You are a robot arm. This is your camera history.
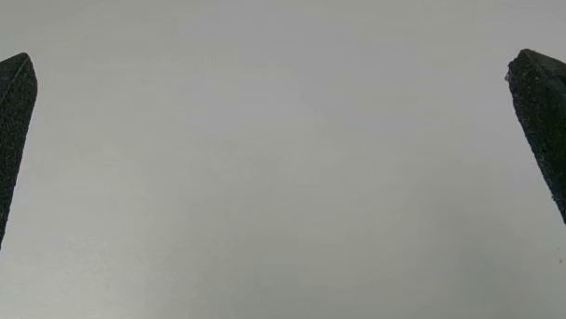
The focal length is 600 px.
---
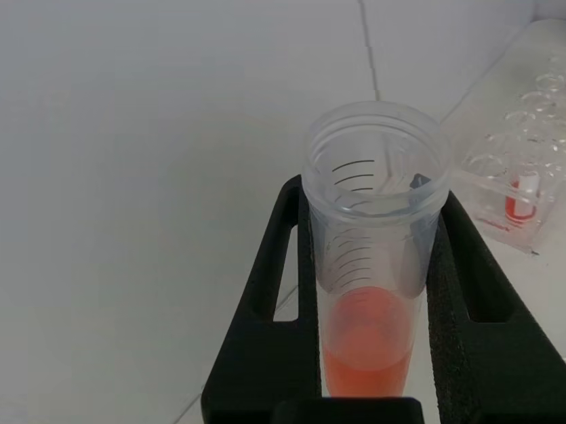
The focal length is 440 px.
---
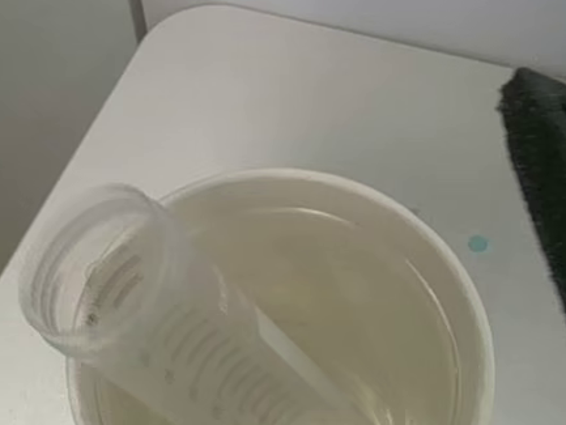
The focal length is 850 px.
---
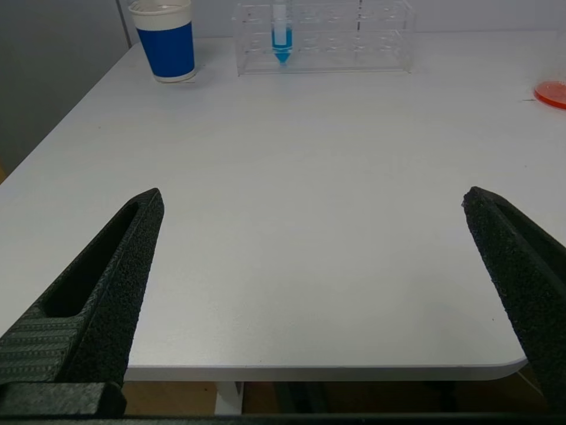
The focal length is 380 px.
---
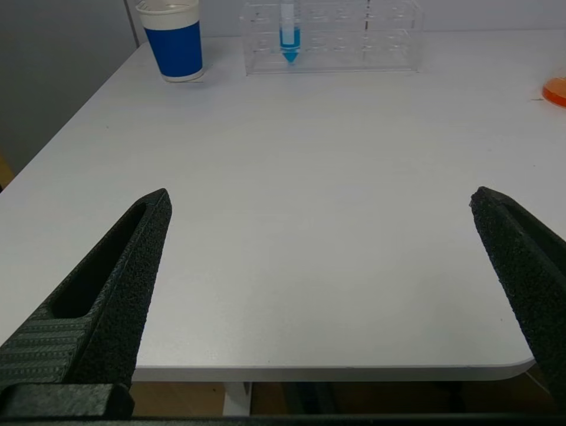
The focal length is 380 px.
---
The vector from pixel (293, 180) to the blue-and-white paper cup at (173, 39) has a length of 28.8 cm.
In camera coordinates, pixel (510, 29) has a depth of 65.1 cm.
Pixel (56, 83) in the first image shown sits 32.8 cm from the camera.
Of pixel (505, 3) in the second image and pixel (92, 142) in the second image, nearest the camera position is pixel (92, 142) in the second image.
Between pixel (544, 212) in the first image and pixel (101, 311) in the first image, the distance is 18.9 cm.
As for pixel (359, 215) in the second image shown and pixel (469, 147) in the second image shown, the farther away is pixel (469, 147) in the second image shown.
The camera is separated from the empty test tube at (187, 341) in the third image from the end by 18.4 cm.
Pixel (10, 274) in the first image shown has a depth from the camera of 24.7 cm.
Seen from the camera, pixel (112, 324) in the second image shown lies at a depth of 32.9 cm.
